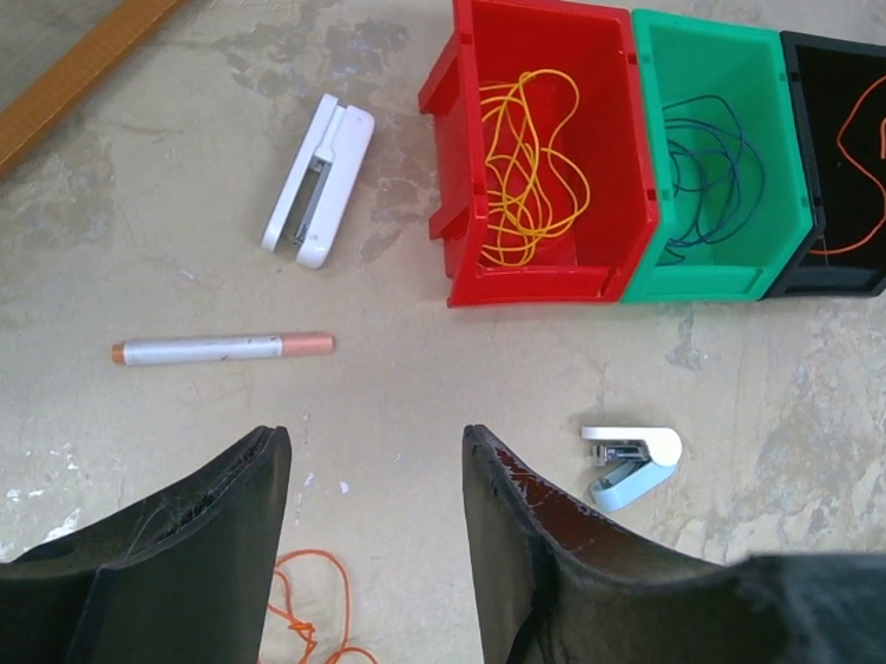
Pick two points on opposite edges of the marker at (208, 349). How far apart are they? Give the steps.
Real size ≈ 12.2 cm
Edge pixels: (111, 354), (332, 344)
Apparent size = √((332 − 111)² + (354 − 344)²) = 221 px
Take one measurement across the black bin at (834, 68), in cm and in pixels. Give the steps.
Real size ≈ 18.4 cm
Edge pixels: (849, 296), (864, 44)
Apparent size = √((864 − 849)² + (296 − 44)²) = 252 px
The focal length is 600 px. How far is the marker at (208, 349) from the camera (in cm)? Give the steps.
Distance = focal length × real size ÷ apparent size = 600 × 12.2 ÷ 221 = 33.1 cm
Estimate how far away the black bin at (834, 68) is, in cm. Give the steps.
Distance = focal length × real size ÷ apparent size = 600 × 18.4 ÷ 252 = 43.8 cm
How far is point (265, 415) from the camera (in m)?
0.351
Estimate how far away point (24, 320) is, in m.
0.322
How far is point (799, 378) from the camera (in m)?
0.471
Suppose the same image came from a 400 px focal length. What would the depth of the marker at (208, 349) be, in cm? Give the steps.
Distance = focal length × real size ÷ apparent size = 400 × 12.2 ÷ 221 = 22.1 cm
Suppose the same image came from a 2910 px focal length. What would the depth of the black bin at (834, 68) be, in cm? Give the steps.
Distance = focal length × real size ÷ apparent size = 2910 × 18.4 ÷ 252 = 212.5 cm
